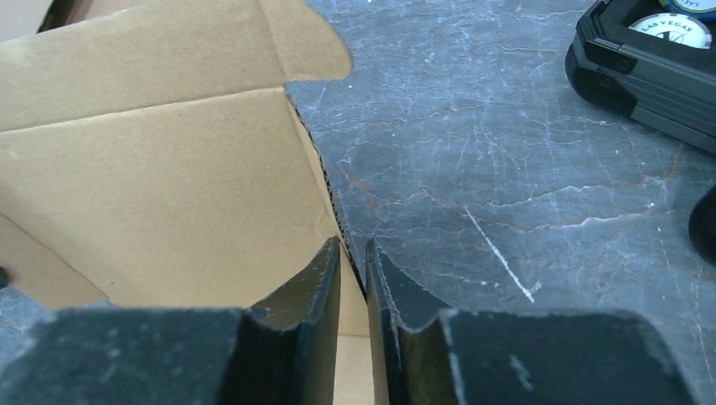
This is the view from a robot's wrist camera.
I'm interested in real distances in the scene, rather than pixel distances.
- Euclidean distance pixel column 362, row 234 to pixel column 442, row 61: 150 millimetres.
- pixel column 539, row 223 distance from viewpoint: 218 millimetres.
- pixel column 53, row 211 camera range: 186 millimetres.
